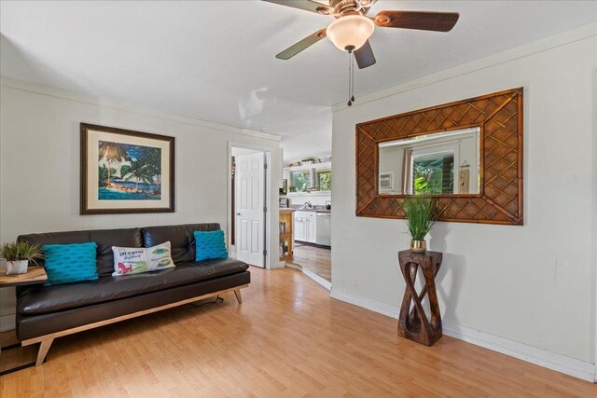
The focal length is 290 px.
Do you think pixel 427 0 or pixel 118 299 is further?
pixel 118 299

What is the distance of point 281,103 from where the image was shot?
3.50m

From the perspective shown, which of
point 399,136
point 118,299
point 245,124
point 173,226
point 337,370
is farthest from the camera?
point 245,124

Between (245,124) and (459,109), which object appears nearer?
(459,109)

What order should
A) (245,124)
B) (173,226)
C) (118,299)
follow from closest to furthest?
1. (118,299)
2. (173,226)
3. (245,124)

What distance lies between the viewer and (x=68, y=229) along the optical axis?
121 inches

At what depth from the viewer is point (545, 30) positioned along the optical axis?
2037 millimetres

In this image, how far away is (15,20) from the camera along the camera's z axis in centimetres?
185

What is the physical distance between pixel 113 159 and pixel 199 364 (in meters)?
2.49

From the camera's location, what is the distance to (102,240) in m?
2.97

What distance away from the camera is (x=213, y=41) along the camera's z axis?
212 centimetres

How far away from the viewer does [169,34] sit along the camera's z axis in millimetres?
2020

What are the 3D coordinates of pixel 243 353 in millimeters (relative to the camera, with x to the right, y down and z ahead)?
(-429, 1219, 2299)

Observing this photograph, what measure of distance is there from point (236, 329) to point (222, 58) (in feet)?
7.83

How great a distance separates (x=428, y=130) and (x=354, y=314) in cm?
200

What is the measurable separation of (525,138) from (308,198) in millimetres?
6050

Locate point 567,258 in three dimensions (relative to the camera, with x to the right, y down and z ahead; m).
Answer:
(1.91, 0.42, 2.08)

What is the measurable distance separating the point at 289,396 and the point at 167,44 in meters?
2.56

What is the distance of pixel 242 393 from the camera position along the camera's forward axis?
1.83 m

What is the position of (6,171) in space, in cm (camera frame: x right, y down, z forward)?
(-273, -26, 273)

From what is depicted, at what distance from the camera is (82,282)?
2527mm

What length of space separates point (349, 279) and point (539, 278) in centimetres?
178

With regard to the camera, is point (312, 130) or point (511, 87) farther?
point (312, 130)
